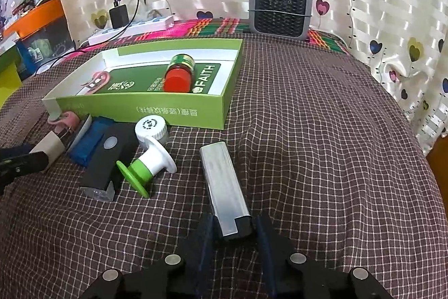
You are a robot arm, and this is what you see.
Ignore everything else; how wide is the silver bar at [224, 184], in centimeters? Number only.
1.9
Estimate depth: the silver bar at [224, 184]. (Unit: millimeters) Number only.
128
